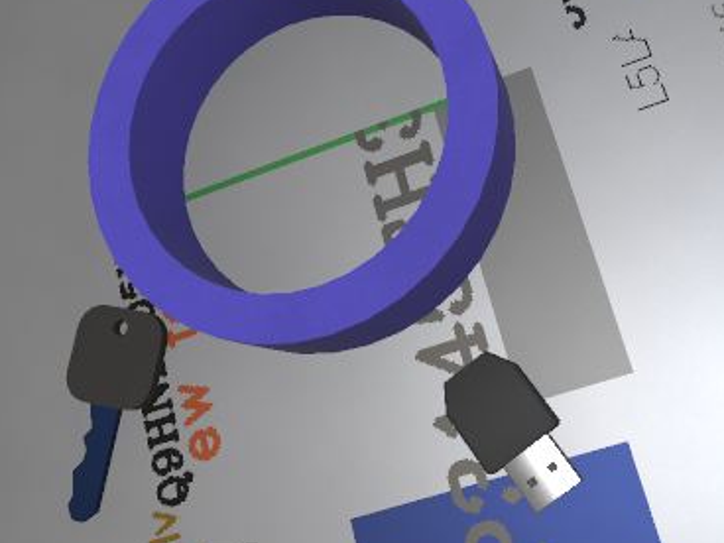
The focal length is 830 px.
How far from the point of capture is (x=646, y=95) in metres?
0.185

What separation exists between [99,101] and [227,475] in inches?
3.69

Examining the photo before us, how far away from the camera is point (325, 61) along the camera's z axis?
0.213 metres

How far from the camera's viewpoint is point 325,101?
211 millimetres

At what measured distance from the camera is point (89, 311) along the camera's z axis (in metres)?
0.219

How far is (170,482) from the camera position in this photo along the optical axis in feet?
0.676

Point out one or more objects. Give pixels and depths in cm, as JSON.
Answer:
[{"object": "key", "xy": [111, 388], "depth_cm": 21.3}, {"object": "plug", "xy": [510, 427], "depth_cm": 17.5}]

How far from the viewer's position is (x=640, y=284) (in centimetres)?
17.8

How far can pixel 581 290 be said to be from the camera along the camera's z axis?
0.182m

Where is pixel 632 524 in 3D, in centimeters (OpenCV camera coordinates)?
(5.6, 5.3, 17.0)

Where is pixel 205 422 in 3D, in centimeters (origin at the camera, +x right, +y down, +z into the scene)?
(-3.7, 3.6, 20.6)

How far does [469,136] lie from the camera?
171mm
